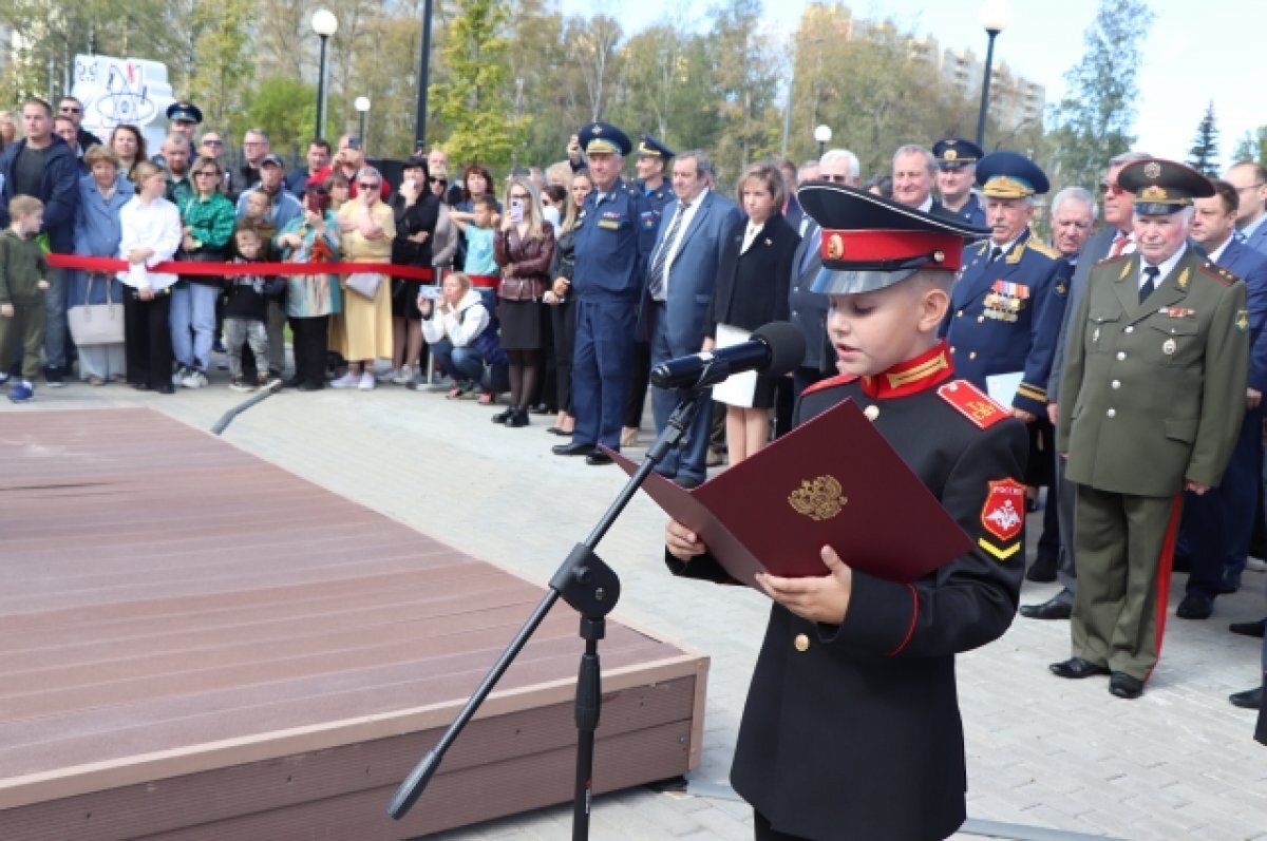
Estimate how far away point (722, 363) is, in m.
2.30
